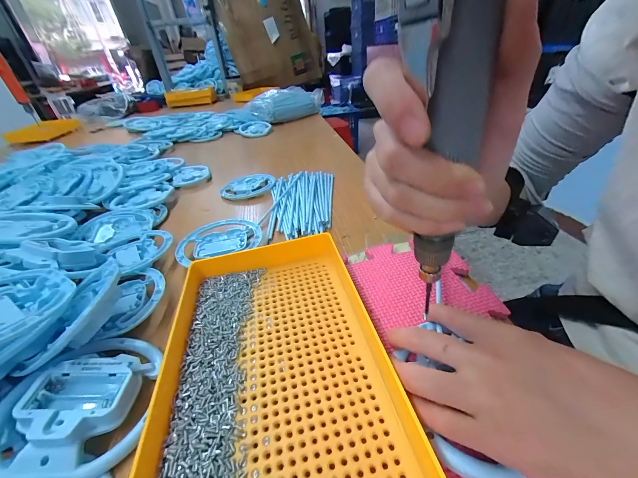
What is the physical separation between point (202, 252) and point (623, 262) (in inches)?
15.91

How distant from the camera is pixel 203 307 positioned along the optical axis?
9.86 inches

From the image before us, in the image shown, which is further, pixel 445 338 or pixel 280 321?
pixel 280 321

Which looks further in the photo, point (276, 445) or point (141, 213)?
point (141, 213)

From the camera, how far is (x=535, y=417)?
12.7 centimetres

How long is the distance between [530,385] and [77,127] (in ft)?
5.510

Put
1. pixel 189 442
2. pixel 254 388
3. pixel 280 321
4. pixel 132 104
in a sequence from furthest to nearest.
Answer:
pixel 132 104 → pixel 280 321 → pixel 254 388 → pixel 189 442

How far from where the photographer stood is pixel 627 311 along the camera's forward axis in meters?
0.211

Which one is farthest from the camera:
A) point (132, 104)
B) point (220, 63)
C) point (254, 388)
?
point (220, 63)

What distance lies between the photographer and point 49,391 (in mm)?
192

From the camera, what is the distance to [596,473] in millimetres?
113

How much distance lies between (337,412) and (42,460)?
18.1 cm

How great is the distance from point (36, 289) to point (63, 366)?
0.250ft

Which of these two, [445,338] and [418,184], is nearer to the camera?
[418,184]

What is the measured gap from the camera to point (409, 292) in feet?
0.875

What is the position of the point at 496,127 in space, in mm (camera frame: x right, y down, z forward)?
(86, -53, 131)

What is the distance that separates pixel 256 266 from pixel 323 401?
0.155 m

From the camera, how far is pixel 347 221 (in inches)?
16.02

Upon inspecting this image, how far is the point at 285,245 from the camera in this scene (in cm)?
29.0

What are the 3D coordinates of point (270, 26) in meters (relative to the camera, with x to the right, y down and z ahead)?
(-0.297, -1.303, 1.674)

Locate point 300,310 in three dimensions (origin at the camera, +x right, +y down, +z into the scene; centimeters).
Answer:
(-1.6, 6.5, 24.5)

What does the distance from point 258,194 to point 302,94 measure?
2.512 ft

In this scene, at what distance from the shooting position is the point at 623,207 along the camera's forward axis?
199 millimetres
